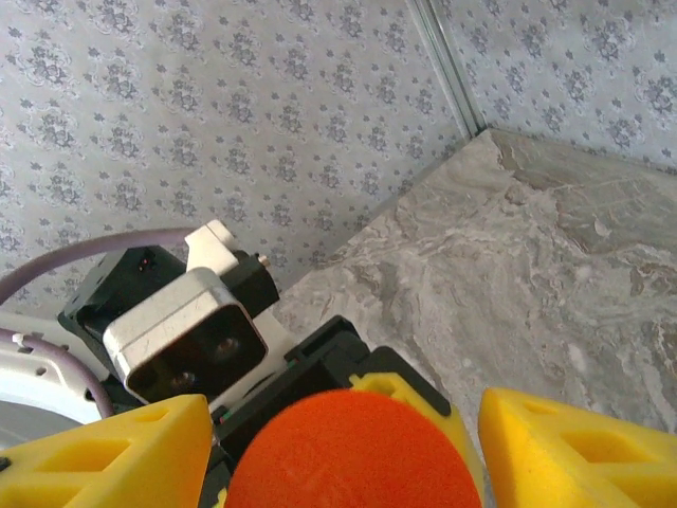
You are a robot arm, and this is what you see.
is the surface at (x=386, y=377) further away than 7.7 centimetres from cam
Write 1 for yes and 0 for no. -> 1
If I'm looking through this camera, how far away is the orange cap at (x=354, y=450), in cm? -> 8.0 centimetres.
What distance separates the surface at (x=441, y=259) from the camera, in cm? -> 61.7 centimetres.
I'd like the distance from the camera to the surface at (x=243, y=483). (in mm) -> 78 millimetres.
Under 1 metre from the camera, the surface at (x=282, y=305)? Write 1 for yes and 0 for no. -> 1
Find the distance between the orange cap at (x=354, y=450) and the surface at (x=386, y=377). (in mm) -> 81 millimetres.
